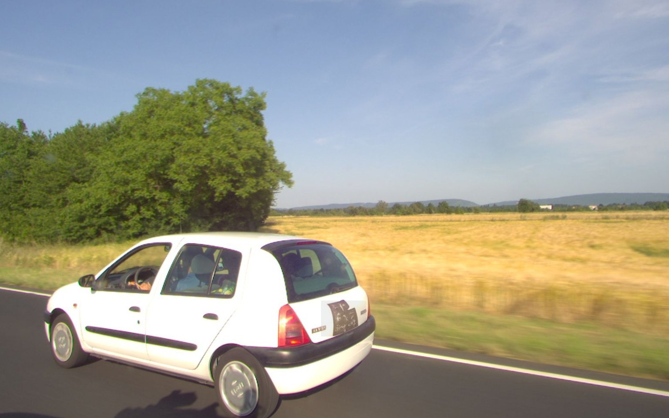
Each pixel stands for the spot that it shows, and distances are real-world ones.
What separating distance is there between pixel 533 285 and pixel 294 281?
20.1 ft

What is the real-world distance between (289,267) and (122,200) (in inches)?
1004

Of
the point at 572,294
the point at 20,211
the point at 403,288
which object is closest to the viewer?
the point at 572,294

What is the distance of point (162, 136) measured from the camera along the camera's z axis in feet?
94.4

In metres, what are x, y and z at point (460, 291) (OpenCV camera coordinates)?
(2.59, 1.65, 8.91)

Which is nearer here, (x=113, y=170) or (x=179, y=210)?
(x=113, y=170)

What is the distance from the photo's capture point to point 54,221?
30.2m

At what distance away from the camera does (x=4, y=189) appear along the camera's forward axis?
33.5 metres

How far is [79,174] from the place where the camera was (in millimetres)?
31312

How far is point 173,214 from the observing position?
28.3 meters

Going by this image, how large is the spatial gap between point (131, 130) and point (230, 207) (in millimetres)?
9258

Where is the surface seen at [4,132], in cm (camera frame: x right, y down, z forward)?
(-2895, -644, 3624)

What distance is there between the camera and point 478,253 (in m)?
17.8

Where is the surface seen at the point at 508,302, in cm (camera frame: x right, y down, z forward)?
(342, 178, 853)

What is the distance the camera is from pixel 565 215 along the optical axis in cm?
6958

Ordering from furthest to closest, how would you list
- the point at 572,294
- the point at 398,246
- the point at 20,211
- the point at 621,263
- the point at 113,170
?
the point at 20,211 > the point at 113,170 > the point at 398,246 > the point at 621,263 > the point at 572,294

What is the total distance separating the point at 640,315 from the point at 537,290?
156 centimetres

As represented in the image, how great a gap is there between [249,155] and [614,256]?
18.5m

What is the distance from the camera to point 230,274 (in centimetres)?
341

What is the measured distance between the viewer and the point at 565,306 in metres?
7.79

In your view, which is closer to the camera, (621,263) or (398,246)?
(621,263)

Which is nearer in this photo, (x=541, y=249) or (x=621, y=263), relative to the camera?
(x=621, y=263)

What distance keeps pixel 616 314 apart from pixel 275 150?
3033 cm
